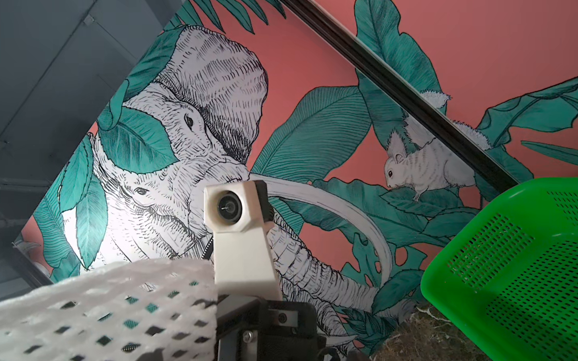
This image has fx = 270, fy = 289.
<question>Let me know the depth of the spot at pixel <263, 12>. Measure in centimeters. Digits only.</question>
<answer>72.0</answer>
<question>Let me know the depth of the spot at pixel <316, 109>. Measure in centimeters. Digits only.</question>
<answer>72.1</answer>
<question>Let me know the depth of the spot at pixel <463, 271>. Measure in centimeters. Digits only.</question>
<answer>53.8</answer>
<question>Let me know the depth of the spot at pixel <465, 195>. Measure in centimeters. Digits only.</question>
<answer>73.7</answer>
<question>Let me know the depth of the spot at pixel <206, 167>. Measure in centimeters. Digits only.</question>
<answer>69.1</answer>
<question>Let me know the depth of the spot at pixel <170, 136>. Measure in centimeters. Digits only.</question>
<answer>68.4</answer>
